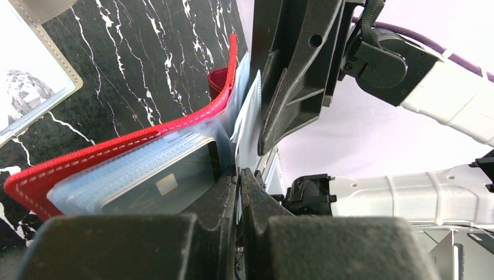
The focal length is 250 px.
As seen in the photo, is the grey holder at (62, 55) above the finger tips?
Yes.
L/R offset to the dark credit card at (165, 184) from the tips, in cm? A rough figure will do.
About 3 cm left, I think.
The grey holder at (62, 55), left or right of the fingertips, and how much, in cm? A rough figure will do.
Just about 12 cm left.
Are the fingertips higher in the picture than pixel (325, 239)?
Yes.
